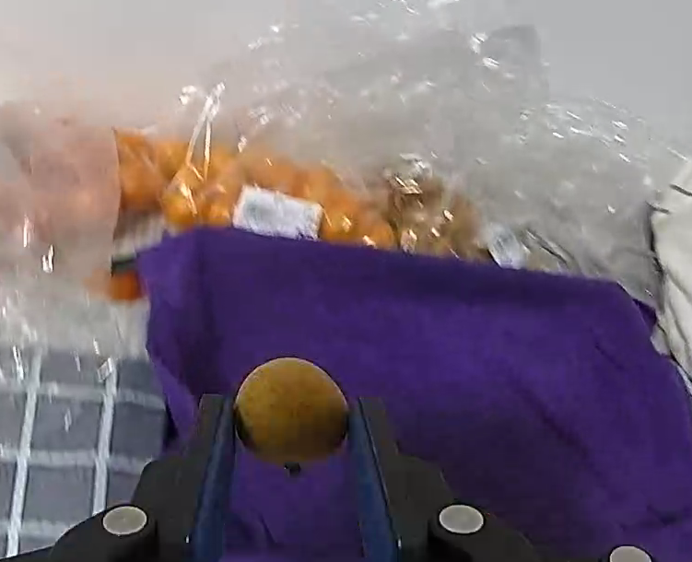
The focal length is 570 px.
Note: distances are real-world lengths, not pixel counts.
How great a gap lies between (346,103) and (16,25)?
0.268 metres

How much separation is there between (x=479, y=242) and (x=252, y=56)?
0.211 meters

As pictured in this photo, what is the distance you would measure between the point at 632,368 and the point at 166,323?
32.2 centimetres

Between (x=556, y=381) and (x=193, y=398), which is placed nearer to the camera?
(x=193, y=398)

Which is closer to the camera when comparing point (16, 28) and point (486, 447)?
point (486, 447)

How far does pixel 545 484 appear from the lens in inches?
12.18

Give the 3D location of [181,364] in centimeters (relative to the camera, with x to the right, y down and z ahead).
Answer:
(-8.0, 4.1, 26.6)

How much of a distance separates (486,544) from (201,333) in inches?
9.66

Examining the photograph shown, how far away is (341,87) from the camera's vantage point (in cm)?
40.2

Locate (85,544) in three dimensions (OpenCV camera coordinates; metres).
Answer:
(-0.035, 0.037, 0.066)

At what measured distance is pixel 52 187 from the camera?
309 mm

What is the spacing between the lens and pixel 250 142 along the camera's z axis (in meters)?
0.393

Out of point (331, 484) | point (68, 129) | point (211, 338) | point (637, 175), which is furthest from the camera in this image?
point (637, 175)

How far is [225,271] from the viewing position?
335mm

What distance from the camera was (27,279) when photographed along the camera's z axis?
0.935ft

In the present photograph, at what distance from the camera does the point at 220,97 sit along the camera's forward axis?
0.376 metres

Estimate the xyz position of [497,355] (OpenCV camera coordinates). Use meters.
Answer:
(0.103, 0.050, 0.375)

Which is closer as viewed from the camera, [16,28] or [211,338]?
[211,338]

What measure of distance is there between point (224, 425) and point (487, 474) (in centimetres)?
24.0

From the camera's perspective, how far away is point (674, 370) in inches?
14.08

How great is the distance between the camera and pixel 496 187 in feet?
1.447

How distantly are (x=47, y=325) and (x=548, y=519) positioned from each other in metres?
0.306

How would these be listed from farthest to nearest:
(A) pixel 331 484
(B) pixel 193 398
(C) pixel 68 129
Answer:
(C) pixel 68 129 > (A) pixel 331 484 > (B) pixel 193 398
